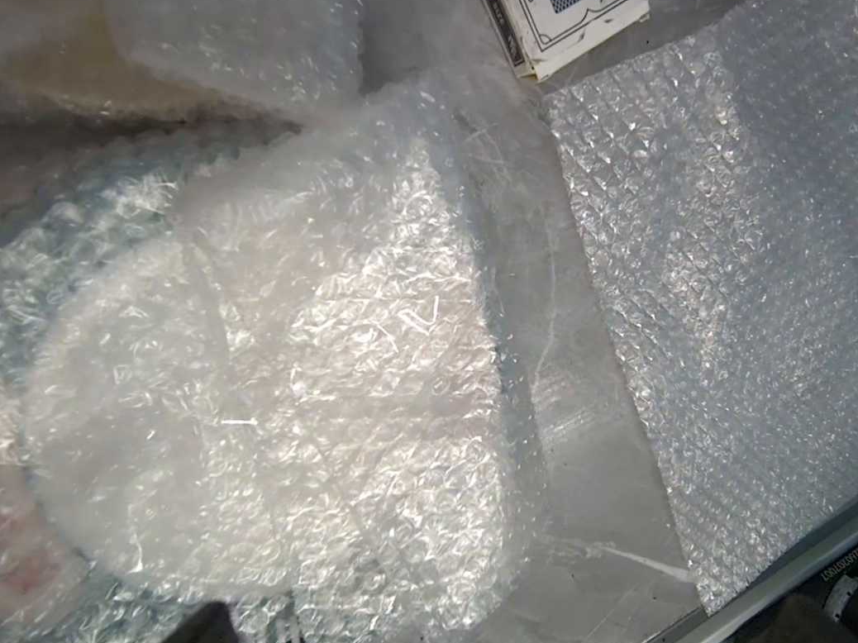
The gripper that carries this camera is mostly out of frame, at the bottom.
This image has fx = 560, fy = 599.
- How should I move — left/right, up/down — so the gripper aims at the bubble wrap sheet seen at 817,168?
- right: 6.8 in, up: 0.7 in
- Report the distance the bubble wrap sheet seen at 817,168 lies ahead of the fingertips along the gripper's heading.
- 9.9 in
